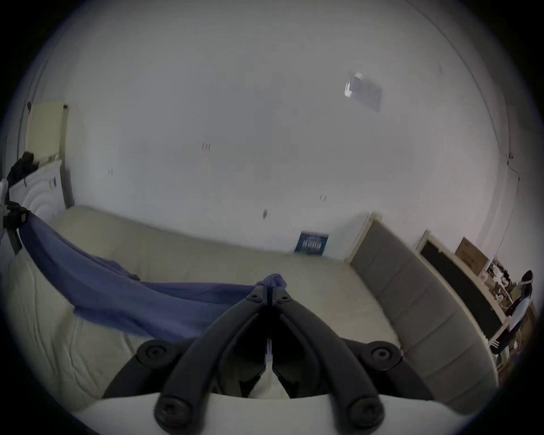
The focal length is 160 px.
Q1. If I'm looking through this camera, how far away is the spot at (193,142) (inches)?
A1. About 23.7 in

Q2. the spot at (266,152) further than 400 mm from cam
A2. Yep

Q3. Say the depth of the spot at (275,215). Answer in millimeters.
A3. About 803 mm

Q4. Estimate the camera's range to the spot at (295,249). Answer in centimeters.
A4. About 91.0 cm

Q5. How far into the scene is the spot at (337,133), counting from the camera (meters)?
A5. About 0.631 m

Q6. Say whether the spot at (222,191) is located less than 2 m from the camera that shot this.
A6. Yep

